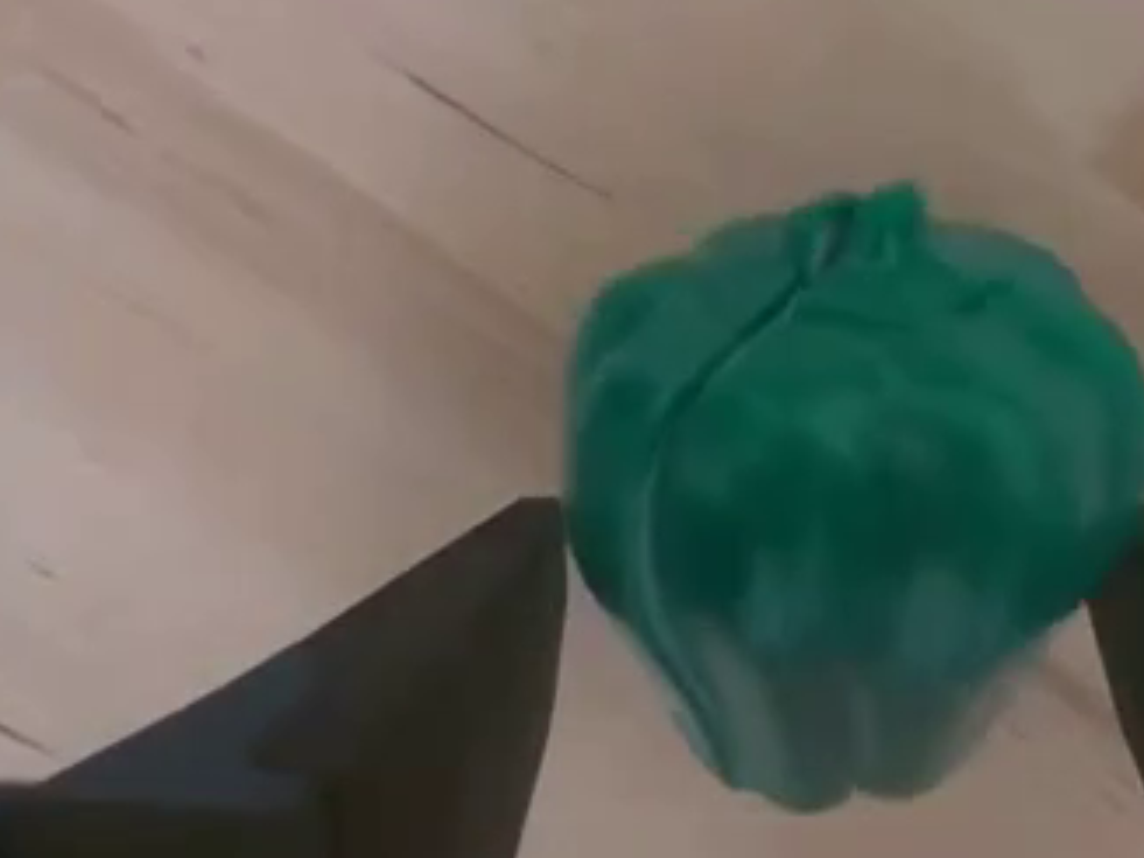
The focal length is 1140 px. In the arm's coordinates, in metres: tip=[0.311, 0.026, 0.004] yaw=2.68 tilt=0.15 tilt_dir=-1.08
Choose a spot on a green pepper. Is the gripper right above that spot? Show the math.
Green pepper: at (858, 506)
Going straight down, the gripper lands at: (846, 533)
Gap right in the image: about 0.000 m
Gap up in the image: about 0.013 m
Image right, in the arm's axes = (cos(yaw), sin(yaw)) = (cos(2.68), sin(2.68)) = (-0.895, 0.445)
Image up, in the arm's axes = (-sin(yaw), cos(yaw)) = (-0.445, -0.895)
Move = gap right * image right + gap up * image up = 0.000 * (-0.895, 0.445) + 0.013 * (-0.445, -0.895) = (-0.006, -0.012) m
Target = tip + move = (0.311, 0.026) + (-0.006, -0.012) = (0.305, 0.014) m
Length of the move = sqrt((-0.006)^2 + (-0.012)^2) = 0.013 m
Lined up (within 0.02 m)? 0.013 < 0.02, so yes
